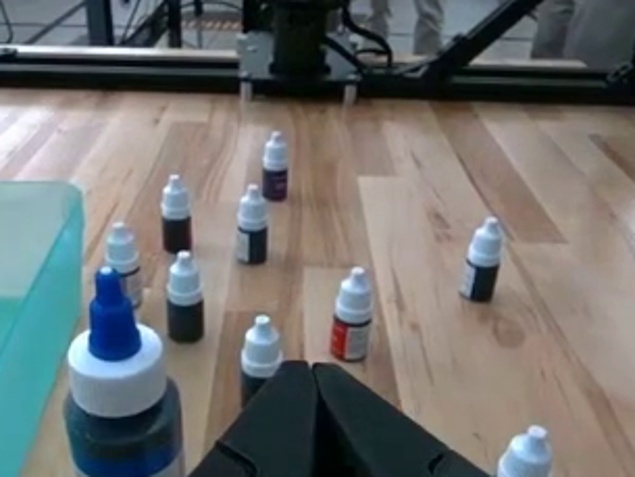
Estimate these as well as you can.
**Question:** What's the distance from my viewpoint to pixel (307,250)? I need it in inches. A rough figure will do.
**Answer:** 17

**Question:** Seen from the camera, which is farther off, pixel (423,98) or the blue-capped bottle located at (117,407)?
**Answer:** pixel (423,98)

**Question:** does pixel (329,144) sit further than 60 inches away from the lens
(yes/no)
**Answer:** No.

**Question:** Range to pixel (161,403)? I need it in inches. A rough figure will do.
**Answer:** 7

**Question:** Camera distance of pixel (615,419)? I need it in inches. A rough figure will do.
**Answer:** 13

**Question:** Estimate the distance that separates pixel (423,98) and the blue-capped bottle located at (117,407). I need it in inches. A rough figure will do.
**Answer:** 24

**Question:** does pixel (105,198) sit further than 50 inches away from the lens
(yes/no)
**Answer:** No.

